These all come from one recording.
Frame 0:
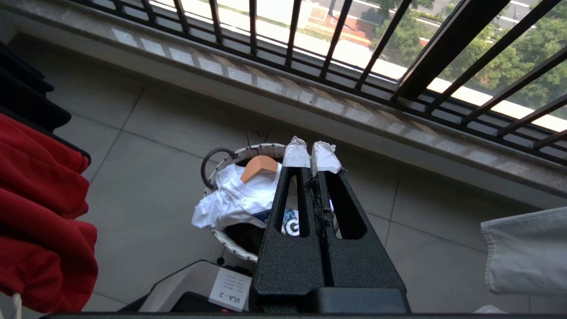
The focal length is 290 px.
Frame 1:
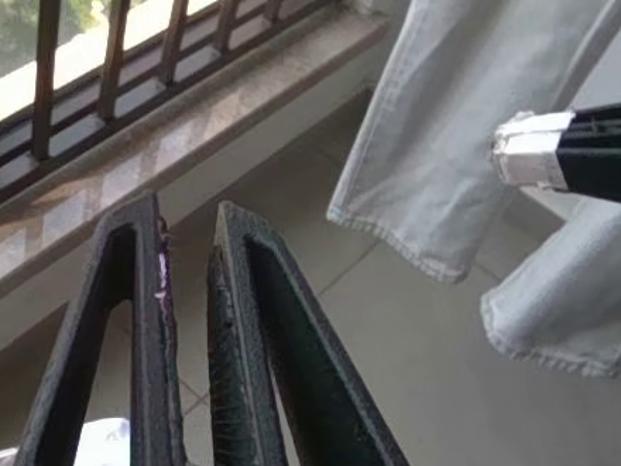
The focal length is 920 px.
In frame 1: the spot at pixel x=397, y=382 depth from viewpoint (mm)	1629
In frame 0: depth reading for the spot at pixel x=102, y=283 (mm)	1058
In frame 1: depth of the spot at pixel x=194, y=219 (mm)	1631
